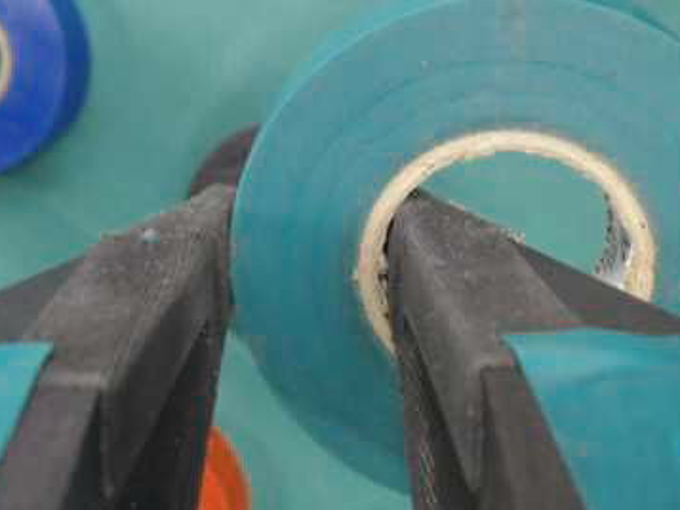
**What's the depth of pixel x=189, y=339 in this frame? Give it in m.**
0.12 m

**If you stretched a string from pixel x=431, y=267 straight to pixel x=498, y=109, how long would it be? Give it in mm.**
25 mm

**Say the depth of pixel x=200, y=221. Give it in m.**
0.14 m

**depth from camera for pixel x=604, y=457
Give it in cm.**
8 cm

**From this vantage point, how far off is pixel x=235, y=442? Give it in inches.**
16 in

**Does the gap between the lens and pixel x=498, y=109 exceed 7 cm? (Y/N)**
Y

